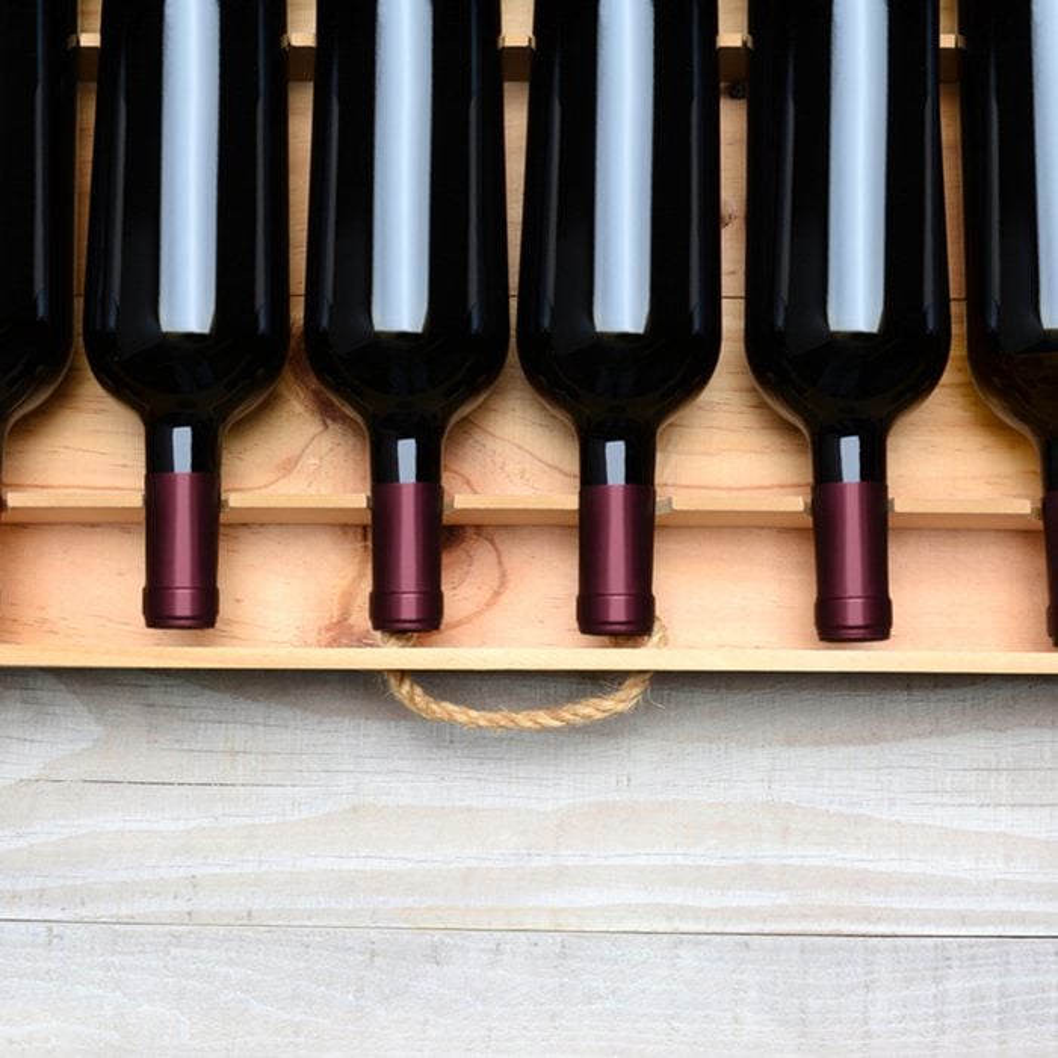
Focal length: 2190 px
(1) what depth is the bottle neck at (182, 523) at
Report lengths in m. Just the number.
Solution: 0.829
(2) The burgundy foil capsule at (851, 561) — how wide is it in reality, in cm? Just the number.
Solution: 2.7
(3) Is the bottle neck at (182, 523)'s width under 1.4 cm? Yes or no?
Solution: no
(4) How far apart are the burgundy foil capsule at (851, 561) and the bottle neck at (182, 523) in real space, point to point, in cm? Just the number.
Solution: 25.4
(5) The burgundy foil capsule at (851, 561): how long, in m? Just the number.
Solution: 0.060
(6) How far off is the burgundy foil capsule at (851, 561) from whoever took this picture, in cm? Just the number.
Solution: 82.8
